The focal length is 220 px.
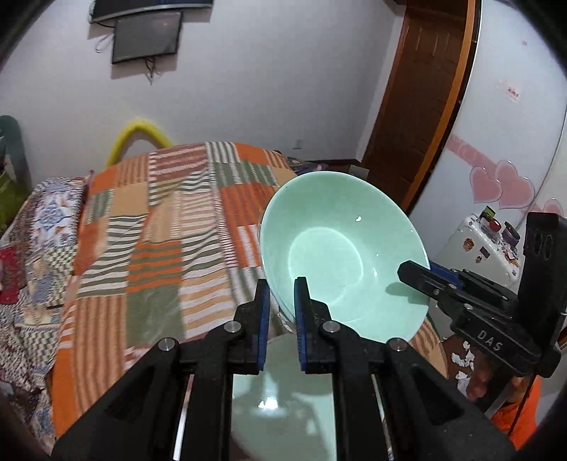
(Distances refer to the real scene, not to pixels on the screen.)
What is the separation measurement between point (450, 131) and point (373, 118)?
1.198m

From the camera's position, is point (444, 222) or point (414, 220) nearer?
point (444, 222)

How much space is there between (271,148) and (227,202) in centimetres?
132.1

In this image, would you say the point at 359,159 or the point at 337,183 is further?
the point at 359,159

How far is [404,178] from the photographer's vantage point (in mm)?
1784

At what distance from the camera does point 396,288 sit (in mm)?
168

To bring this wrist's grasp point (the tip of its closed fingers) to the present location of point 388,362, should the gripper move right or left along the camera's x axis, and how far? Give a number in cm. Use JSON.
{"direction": "right", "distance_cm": 3.7}

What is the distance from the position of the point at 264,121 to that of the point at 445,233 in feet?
4.788

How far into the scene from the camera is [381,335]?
0.453 feet

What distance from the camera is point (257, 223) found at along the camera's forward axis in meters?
0.452

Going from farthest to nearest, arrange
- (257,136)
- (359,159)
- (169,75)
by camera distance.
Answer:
1. (359,159)
2. (257,136)
3. (169,75)

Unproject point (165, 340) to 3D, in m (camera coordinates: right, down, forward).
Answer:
(-0.045, 0.042, 0.065)

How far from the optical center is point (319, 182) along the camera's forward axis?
0.179 meters

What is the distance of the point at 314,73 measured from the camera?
1366mm

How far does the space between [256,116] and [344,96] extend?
0.874 metres

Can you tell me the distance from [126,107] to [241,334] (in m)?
1.448

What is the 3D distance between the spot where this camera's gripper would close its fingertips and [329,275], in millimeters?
60

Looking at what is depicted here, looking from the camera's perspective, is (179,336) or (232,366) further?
(179,336)

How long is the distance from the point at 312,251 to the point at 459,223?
1265 millimetres

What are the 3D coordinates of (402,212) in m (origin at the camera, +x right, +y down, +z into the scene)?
(0.111, -0.015, 0.183)

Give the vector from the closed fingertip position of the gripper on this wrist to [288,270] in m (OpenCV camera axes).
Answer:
(0.003, -0.003, 0.033)

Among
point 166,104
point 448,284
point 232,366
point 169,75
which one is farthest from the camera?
point 166,104

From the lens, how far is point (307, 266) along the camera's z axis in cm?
17.4

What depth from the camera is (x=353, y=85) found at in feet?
5.266

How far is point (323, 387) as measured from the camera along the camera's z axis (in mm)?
221

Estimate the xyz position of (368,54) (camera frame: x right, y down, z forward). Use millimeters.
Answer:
(765, -1604, 1400)

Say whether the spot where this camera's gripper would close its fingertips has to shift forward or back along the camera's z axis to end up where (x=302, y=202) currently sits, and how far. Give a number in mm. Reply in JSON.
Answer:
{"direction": "forward", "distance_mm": 45}
